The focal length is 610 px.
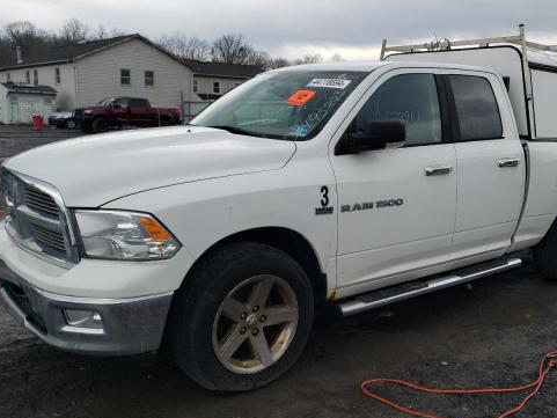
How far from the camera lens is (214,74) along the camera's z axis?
50432 millimetres

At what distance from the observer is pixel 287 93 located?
4.28m

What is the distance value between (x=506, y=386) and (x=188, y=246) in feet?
7.16

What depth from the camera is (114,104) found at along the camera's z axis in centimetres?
3101

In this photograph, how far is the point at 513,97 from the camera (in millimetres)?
5153

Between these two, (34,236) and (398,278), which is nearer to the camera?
(34,236)

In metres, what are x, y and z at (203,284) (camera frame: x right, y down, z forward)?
(-0.39, 0.40, 3.19)

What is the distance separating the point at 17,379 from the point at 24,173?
1278mm

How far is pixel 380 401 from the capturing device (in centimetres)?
348

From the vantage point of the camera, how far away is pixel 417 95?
437 centimetres

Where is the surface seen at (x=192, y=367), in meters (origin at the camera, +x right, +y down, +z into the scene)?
(-0.46, 0.86, 3.28)

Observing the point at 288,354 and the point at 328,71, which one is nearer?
the point at 288,354

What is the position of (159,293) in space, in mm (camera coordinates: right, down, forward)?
(-593, 421, 3035)

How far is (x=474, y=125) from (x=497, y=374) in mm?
1904

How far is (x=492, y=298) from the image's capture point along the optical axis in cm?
548

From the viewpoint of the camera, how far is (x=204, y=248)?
3.18m

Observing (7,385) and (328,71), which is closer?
(7,385)

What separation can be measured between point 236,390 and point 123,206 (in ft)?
4.16

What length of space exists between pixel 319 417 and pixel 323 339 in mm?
1144

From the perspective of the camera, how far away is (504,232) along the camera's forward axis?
4937mm

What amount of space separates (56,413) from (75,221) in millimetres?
1120
